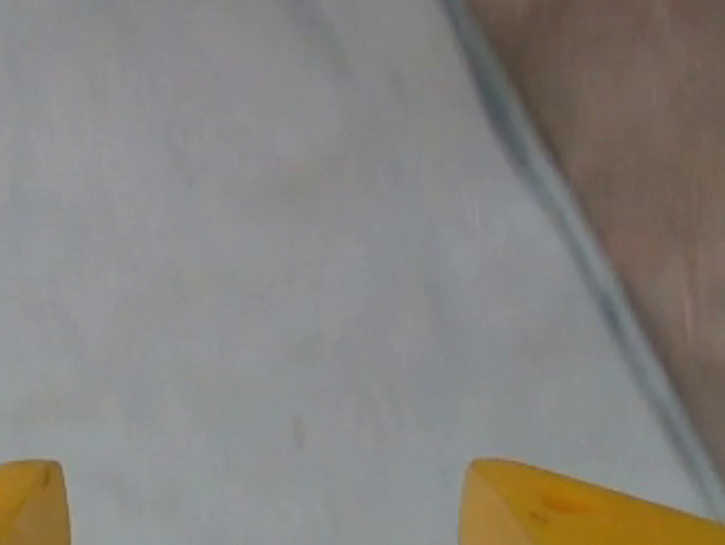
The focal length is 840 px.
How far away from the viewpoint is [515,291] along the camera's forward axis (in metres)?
0.167

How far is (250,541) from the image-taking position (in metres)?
0.188

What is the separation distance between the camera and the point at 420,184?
164 mm

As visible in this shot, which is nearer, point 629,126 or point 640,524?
point 640,524

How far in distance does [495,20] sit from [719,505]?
0.328ft

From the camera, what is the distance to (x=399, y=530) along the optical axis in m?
0.182

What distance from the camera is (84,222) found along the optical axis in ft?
0.578

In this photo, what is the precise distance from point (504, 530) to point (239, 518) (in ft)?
0.376

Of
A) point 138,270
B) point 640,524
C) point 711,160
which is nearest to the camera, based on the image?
point 640,524

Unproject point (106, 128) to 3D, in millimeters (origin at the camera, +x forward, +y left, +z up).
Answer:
(170, 54, 30)

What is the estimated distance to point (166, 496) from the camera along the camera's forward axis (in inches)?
7.44

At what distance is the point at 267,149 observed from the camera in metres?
0.167

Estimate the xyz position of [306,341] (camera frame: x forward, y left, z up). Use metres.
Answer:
(0.175, 0.012, -0.014)

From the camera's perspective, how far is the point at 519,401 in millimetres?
172

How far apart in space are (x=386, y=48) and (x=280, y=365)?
0.068m

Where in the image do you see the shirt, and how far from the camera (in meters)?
(123, 212), 0.174 meters

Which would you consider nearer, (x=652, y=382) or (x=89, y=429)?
(x=652, y=382)

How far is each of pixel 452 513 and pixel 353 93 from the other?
0.286ft
